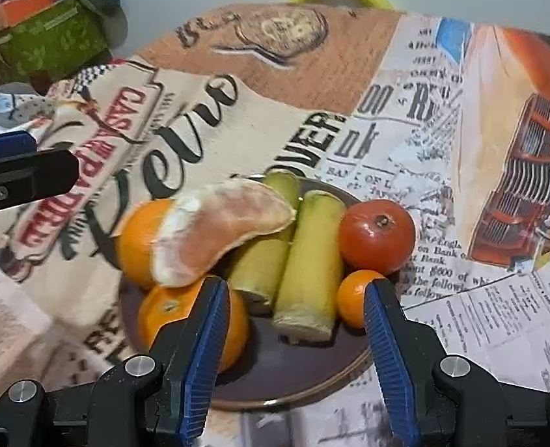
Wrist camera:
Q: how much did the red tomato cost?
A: i can't tell its price from the photo.
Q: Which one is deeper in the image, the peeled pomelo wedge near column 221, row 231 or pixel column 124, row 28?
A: pixel column 124, row 28
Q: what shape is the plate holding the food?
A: round
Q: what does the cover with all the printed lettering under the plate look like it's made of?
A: it looks like printed fabric.
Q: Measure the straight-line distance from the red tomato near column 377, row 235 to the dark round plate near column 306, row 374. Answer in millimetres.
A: approx. 91 mm
